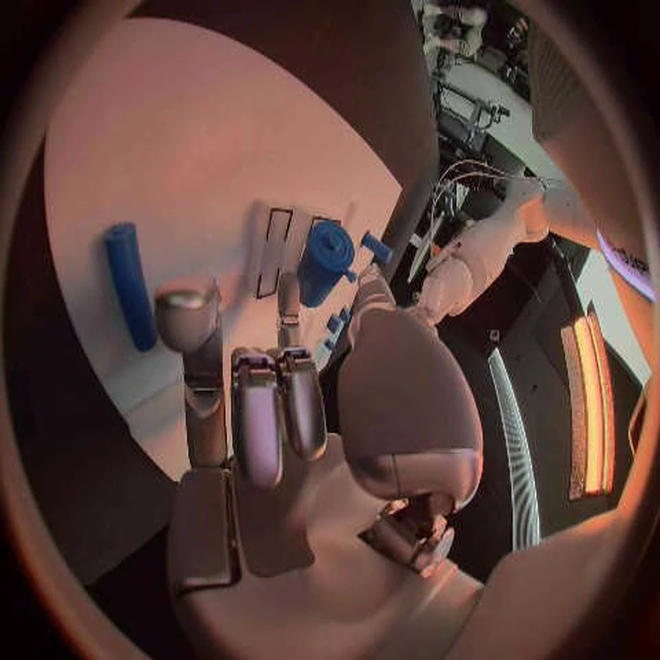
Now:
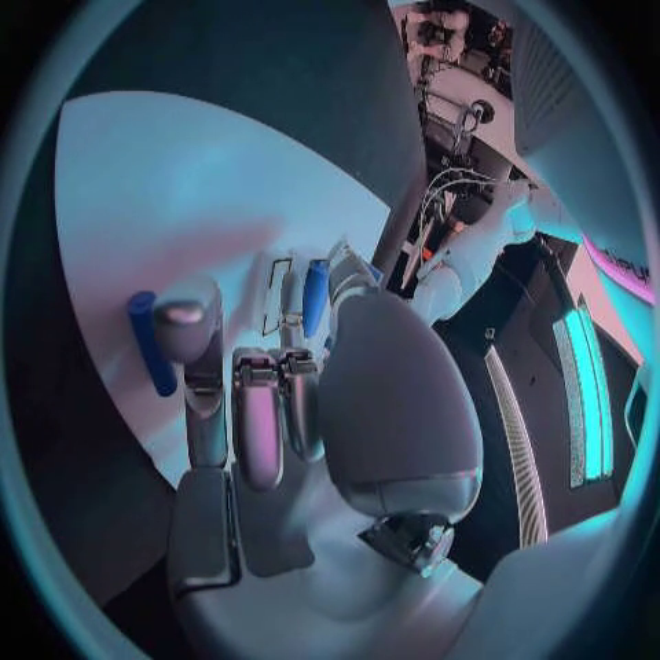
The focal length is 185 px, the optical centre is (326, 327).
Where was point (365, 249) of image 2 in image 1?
[374, 224]
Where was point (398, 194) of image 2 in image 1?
[409, 177]
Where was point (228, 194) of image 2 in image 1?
[225, 128]
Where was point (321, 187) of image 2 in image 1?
[329, 143]
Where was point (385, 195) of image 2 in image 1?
[397, 171]
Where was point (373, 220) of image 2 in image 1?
[384, 195]
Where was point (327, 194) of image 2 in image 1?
[337, 153]
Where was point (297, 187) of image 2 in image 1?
[303, 137]
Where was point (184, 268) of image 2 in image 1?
[170, 205]
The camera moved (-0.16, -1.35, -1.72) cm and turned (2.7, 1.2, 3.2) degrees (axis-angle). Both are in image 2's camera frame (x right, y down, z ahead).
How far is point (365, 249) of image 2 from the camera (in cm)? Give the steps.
Match in image 1: (374, 224)
Lens distortion: too large to triangulate
Depth ≈ 28.9 cm
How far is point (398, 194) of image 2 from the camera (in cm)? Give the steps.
Match in image 1: (409, 177)
Lens distortion: too large to triangulate
Depth ≈ 31.5 cm
